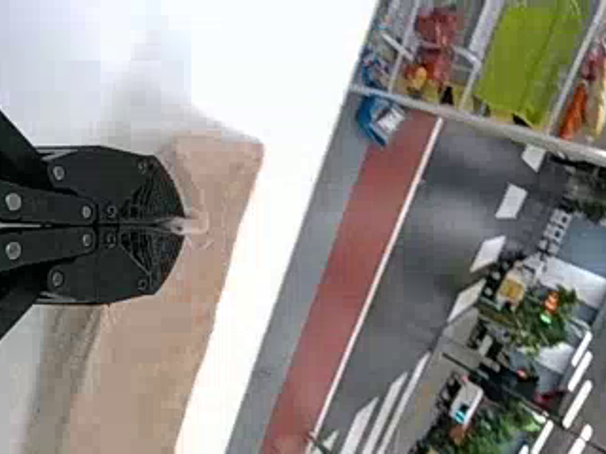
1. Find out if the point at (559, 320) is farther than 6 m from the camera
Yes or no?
Yes
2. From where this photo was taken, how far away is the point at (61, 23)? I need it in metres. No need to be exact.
Its depth is about 0.27 m.
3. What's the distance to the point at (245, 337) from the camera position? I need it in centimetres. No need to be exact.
Maybe 59 cm.
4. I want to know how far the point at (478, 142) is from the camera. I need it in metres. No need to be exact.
Close to 3.91 m.
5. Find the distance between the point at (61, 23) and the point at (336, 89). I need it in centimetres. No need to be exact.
About 32 cm, straight-line.
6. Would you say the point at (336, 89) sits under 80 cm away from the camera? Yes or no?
Yes
